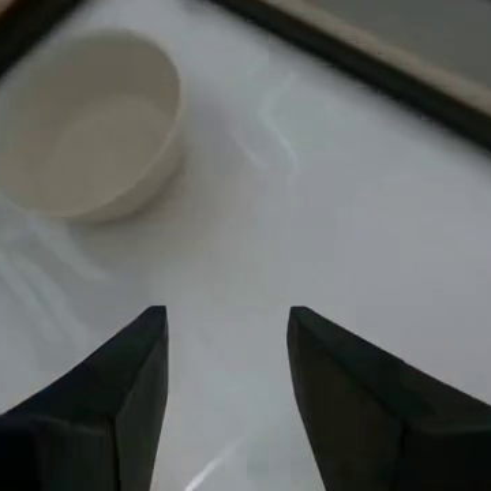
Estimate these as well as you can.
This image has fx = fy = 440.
to get to the cream bowl at (92, 123), which way does the gripper go and how far on each axis
Answer in cm. Leave out the unit. Count left and down and forward as positive.
Answer:
10.0, -1.8, 34.9
